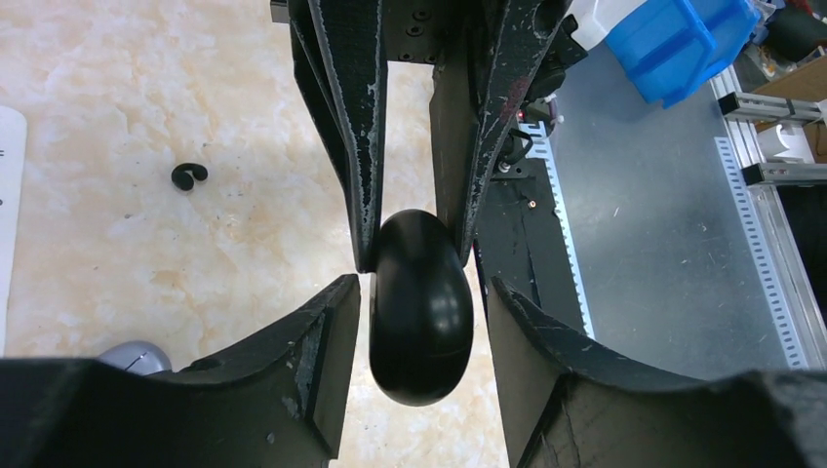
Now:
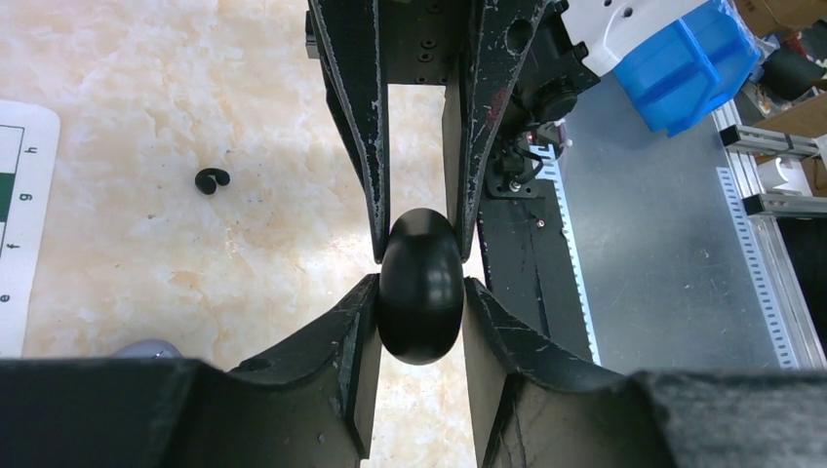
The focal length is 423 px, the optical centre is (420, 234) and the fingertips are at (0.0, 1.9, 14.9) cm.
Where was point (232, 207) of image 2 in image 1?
[212, 202]
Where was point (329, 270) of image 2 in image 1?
[314, 262]
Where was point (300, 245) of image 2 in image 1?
[284, 237]
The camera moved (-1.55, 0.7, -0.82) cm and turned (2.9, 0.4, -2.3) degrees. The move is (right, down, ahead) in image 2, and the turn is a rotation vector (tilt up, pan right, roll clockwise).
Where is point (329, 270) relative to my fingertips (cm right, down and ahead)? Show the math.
Match in image 1: (314, 262)
Lens distortion: small
Corrected for the turn = (314, 262) rotated by (-2.9, -0.4, 2.3) degrees = (309, 279)
Parallax in x = 309 − 329 = -20 px
Pixels from centre = 309 − 420 = -111 px
Depth = (focal length × move right − pixels from centre × move ahead) / parallax = (423 × (-1.55) − (-111) × (-0.82)) / (-20) = (-655.65 − 91.02) / (-20) = -746.67 / (-20) = 37.3 cm
Right of the camera = (x − centre x) × depth / focal length = (329 − 420) × 37.3 / 423 = -8.0 cm
Down from the camera = (y − centre y) × depth / focal length = (270 − 234) × 37.3 / 423 = 3.2 cm
From the fingertips = (right, down, depth) − fingertips = (-8.0, 3.2, 37.3) − (0.0, 1.9, 14.9) = (-8.0, 1.3, 22.4) cm
Between the fingers? no
